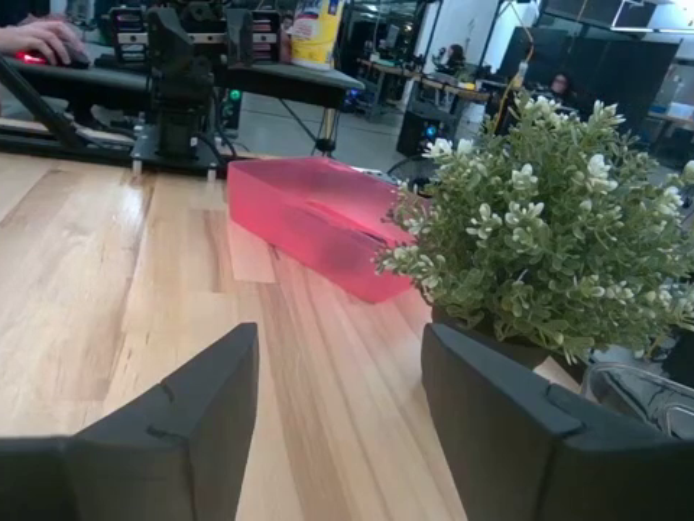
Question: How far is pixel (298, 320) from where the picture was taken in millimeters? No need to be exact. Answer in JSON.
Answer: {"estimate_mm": 412}

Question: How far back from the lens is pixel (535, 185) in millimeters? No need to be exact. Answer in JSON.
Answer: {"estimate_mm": 254}

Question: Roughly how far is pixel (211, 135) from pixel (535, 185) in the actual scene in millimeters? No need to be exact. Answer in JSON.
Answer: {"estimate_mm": 592}

